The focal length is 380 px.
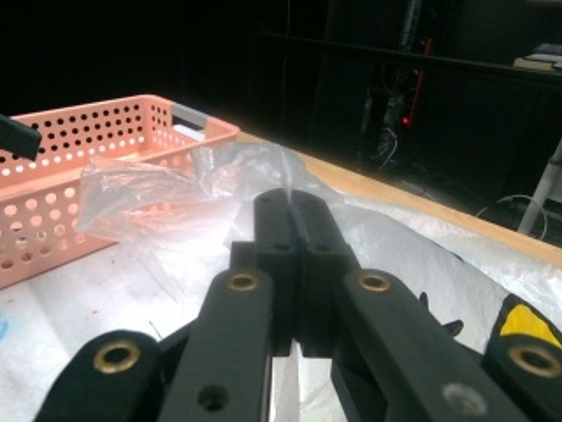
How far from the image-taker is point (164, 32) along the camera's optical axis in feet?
4.452

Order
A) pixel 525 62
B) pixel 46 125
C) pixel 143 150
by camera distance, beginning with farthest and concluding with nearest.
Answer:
pixel 525 62 → pixel 143 150 → pixel 46 125

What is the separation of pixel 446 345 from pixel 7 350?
300 millimetres

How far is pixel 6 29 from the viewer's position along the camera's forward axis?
97.2 cm

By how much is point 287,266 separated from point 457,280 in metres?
0.282

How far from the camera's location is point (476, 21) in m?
1.695

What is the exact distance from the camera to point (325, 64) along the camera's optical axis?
1.484 meters

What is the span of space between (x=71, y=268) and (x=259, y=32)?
131.5cm

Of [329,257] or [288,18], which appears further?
[288,18]

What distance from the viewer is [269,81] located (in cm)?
152.9

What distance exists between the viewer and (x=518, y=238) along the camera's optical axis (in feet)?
1.466

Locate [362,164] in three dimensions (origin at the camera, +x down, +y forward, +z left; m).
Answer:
(-0.238, 1.986, -0.413)

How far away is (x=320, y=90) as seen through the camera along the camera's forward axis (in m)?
1.532

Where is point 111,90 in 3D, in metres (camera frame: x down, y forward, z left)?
(-0.417, 1.283, 0.587)

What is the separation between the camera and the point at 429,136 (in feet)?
6.388

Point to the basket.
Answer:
(62, 176)

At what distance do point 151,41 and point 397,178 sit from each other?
4.422 ft

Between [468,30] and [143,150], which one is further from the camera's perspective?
[468,30]
